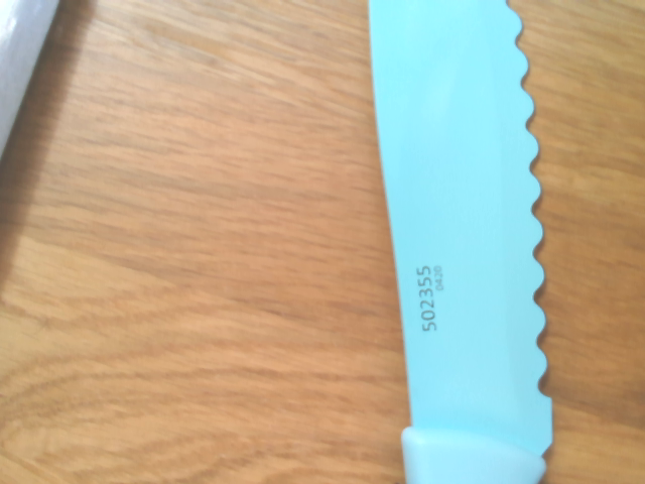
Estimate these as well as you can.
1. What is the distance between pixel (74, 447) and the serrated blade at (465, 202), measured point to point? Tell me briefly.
I'd say 10.7 centimeters.
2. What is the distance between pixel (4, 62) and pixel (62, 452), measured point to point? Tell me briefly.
I'd say 8.9 centimeters.
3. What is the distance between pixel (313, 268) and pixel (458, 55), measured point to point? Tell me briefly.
I'd say 6.0 centimeters.
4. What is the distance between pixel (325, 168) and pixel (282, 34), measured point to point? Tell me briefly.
I'd say 3.3 centimeters.
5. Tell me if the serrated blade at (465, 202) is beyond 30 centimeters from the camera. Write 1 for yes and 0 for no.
0
